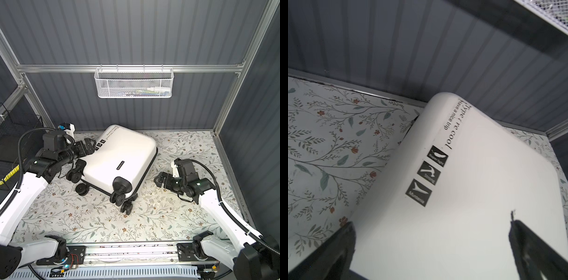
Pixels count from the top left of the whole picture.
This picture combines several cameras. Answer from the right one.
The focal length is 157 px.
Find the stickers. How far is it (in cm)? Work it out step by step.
Location: (426, 175)
Edge pixels: (420, 167), (437, 178)
Size in pixels = √((437 − 420)² + (178 − 167)²) = 20 px
Physical size ≈ 2.6 cm
Depth = focal length × physical size / size in pixels = 157 × 2.6 / 20 = 20.4 cm
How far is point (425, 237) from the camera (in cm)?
17.2
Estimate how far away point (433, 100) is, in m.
0.287
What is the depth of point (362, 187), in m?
0.362
